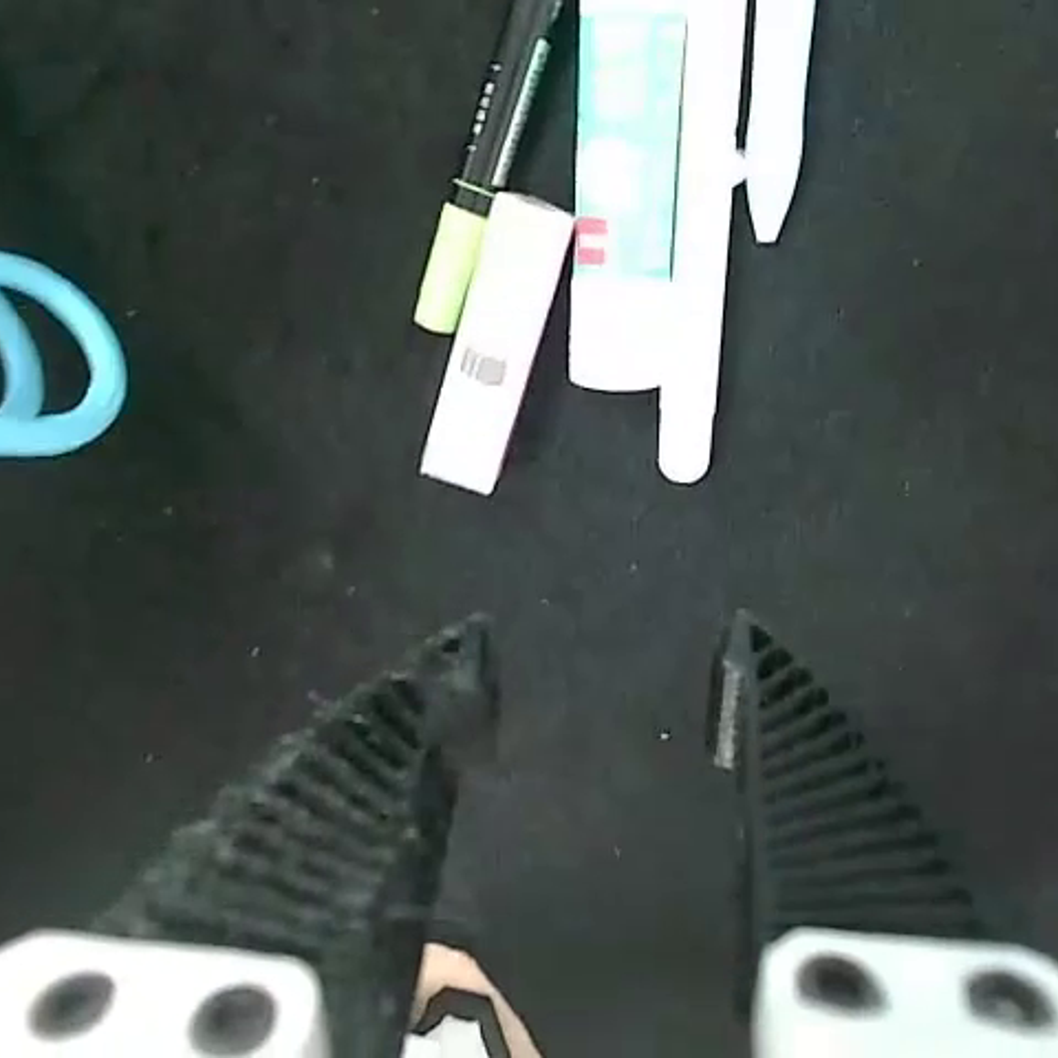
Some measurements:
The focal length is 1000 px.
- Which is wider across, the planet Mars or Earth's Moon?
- Mars is wider across than Earth's Moon.
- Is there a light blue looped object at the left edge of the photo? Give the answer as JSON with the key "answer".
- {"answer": "yes"}
- Let me know the length of the white eraser at (492, 351). Reply in plain English.
- Around 6.3 cm, longest side.
- Edge to edge, how wide is the white eraser at (492, 351)? Reply in plain English.
- My estimate is 1.7 cm.
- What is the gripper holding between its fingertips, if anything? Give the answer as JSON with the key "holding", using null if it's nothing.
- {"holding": null}
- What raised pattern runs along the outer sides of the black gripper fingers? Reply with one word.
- Ridges
